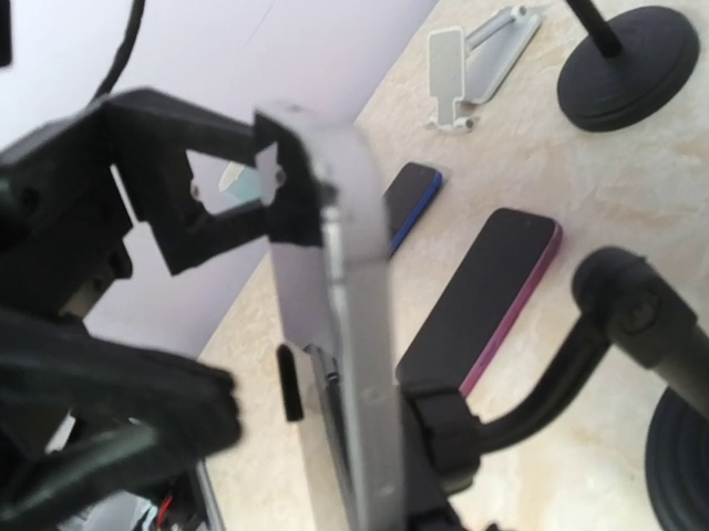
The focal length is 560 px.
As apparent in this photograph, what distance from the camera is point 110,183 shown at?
0.183 meters

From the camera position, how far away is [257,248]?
79.8 centimetres

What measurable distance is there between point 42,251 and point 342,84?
68.8 cm

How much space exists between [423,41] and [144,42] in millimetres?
364

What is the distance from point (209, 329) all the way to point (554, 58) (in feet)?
1.895

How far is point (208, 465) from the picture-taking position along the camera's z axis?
565 millimetres

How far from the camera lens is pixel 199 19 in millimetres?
688

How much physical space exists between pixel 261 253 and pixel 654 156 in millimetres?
577

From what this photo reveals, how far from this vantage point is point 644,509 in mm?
220

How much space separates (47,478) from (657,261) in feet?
0.961

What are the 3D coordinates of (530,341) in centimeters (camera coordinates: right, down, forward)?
(10.8, 4.5, 32.6)

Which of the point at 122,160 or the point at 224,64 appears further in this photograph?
the point at 224,64

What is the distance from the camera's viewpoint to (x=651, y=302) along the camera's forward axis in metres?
0.093

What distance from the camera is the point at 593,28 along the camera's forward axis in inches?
13.75

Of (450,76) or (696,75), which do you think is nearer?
(696,75)

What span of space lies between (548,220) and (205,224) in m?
0.236

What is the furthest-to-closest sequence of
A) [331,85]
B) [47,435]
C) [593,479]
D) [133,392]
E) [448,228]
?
[331,85]
[448,228]
[593,479]
[47,435]
[133,392]

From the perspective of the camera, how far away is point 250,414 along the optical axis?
550 mm

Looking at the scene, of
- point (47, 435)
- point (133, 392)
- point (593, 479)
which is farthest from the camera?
point (593, 479)

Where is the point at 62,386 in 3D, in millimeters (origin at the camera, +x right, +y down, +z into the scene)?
(-48, 20, 87)

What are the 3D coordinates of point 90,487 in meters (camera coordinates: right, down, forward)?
(-0.051, 0.044, 0.102)

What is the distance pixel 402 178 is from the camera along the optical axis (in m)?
0.536

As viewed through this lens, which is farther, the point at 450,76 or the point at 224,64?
the point at 224,64
